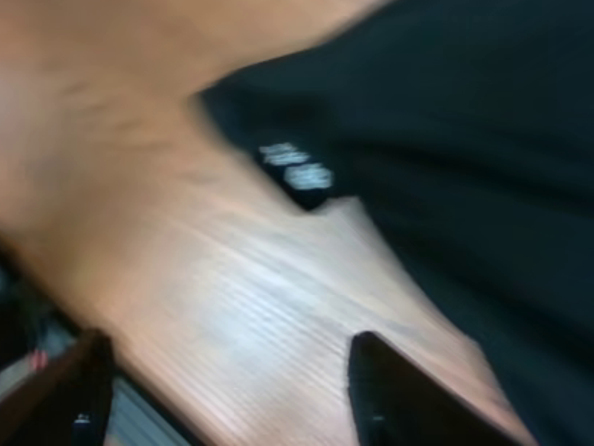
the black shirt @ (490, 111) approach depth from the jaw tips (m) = 0.18
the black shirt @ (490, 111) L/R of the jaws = right
